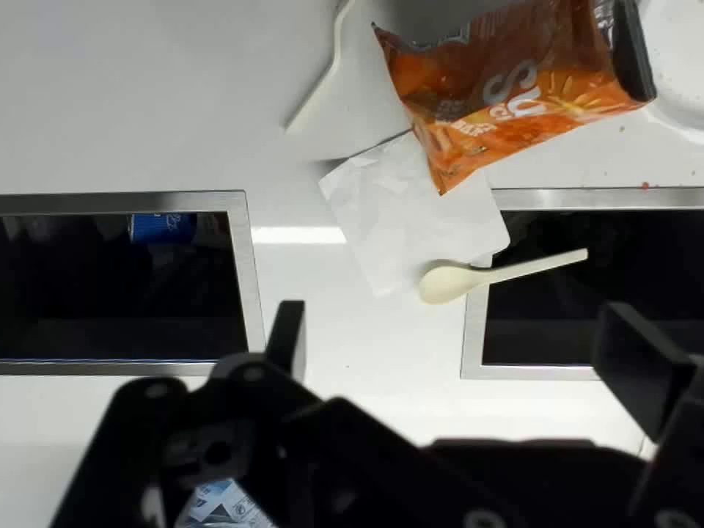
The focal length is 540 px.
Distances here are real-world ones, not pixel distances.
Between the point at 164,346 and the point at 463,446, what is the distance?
48.7cm

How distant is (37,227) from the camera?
0.510 meters

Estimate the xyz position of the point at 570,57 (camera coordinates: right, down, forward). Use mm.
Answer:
(111, -105, 275)

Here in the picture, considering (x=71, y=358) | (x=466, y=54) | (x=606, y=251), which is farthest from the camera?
(x=71, y=358)

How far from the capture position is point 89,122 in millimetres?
412

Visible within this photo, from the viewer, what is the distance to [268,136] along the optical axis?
0.409 metres

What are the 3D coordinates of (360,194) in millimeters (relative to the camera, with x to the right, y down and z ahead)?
(7, -55, 425)

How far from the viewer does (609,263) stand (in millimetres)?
450

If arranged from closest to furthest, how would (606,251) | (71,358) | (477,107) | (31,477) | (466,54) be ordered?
(477,107) → (466,54) → (606,251) → (71,358) → (31,477)

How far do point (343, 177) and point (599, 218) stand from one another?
206mm

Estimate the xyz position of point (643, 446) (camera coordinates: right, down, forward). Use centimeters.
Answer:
(28.8, 18.1, 53.4)

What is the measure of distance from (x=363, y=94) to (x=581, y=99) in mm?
162

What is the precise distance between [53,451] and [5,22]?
1.443 feet

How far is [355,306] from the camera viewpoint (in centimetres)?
47.6

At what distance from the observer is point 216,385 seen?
0.379ft

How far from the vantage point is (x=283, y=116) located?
0.402 m

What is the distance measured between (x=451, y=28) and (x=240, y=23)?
14.5cm

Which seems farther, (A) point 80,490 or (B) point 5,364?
(B) point 5,364

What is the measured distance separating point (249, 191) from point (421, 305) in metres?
0.176

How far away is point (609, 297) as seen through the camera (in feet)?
1.529

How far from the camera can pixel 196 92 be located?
1.303ft

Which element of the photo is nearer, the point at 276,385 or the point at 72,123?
the point at 276,385

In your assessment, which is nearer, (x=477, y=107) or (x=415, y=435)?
(x=477, y=107)
